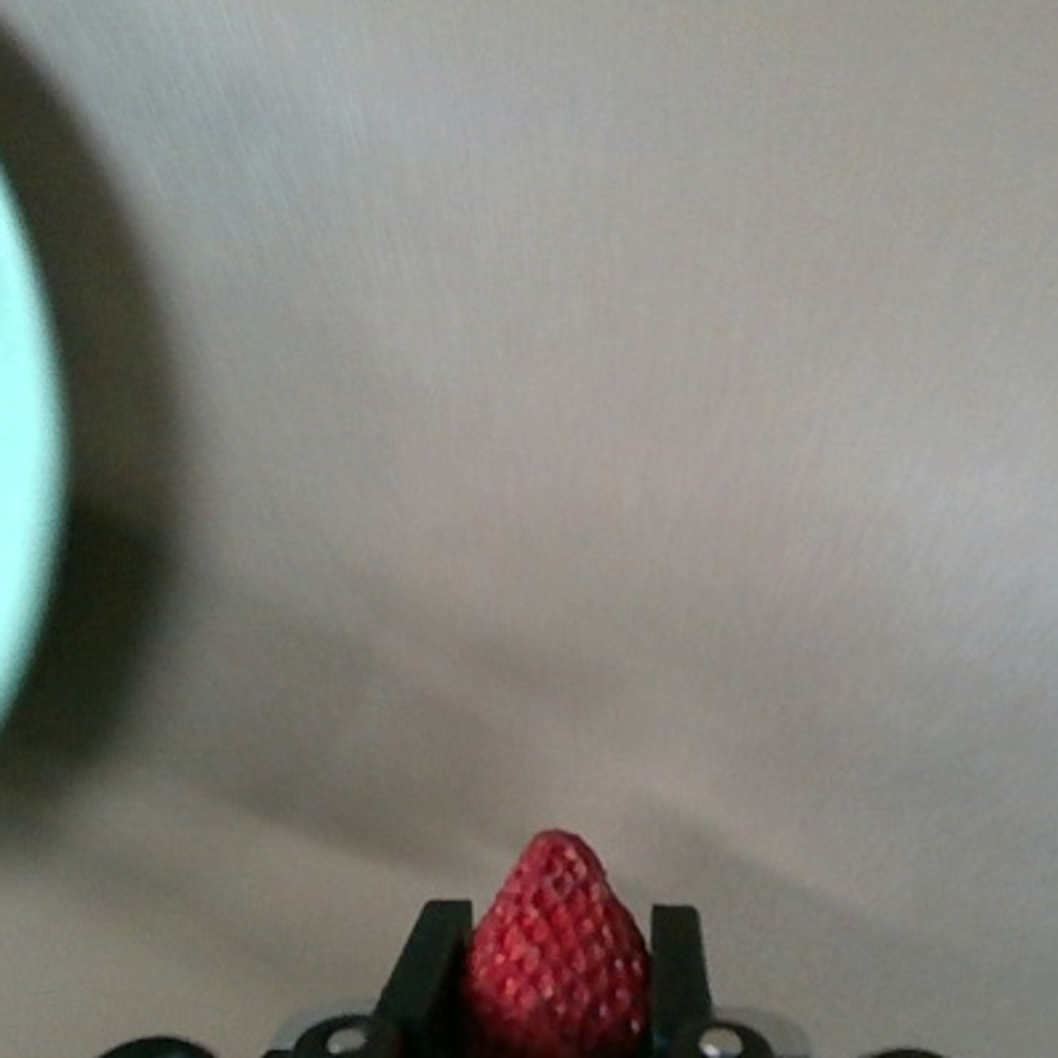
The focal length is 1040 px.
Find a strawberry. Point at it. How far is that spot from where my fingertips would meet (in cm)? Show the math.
Where the fingertips would meet: at (559, 1004), depth ≈ 16.4 cm
Strawberry: at (552, 960), depth ≈ 13.8 cm
Ahead = object depth - fingertip depth = 13.8 - 16.4 = -2.6 cm
Right of the fingertips ≈ 0.1 cm
Down from the fingertips ≈ -1.6 cm
Distance = √(ahead² + right² + down²) = √((-2.6)² + 0.1² + (-1.6)²) = 3.1 cm
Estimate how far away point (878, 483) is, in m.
0.19
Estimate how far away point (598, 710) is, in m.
0.20
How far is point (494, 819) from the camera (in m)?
0.20
